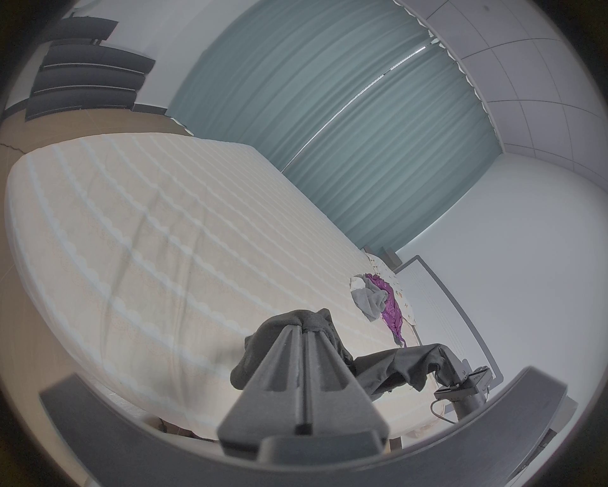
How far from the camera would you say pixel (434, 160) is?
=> 1.39 m
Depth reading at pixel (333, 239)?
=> 1.11 m
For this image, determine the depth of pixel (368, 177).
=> 1.58 m
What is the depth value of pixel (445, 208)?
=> 1.64 m
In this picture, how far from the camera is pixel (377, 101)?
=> 1.20 m
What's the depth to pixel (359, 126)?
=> 1.34 m
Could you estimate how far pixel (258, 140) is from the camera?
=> 1.46 m
